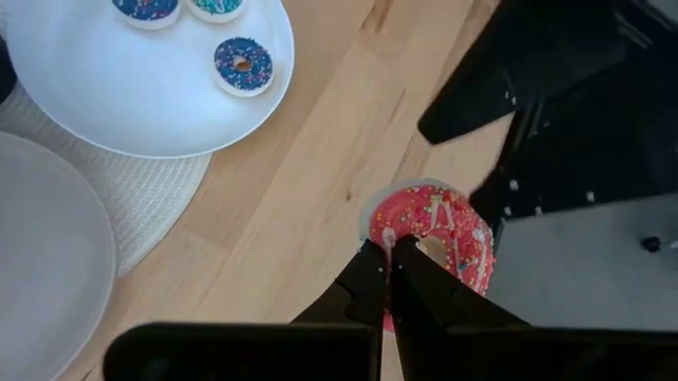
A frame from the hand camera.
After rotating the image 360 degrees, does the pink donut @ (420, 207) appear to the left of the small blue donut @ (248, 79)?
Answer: no
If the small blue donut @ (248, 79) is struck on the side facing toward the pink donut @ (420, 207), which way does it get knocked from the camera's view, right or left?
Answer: left
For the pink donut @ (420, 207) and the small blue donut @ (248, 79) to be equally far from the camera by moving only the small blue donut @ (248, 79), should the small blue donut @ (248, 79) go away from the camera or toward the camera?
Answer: toward the camera
